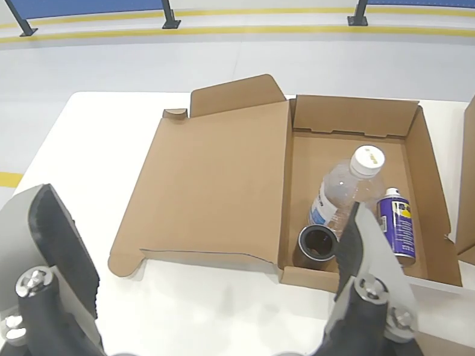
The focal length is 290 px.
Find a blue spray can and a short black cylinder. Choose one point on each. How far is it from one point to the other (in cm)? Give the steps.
Blue spray can: pixel (398, 223), depth ~ 39.3 cm
Short black cylinder: pixel (316, 246), depth ~ 37.8 cm
Gap across the image ~ 12.4 cm
Depth gap = 39.3 - 37.8 = 1.5 cm
Straight-line distance = sqrt(gap across the image**2 + depth gap**2) = sqrt(12.4**2 + 1.5**2) = 12.5 cm
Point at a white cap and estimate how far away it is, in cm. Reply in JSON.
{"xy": [368, 160], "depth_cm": 29.2}
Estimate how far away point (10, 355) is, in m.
0.077
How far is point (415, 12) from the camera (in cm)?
203.5
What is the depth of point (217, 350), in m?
0.381
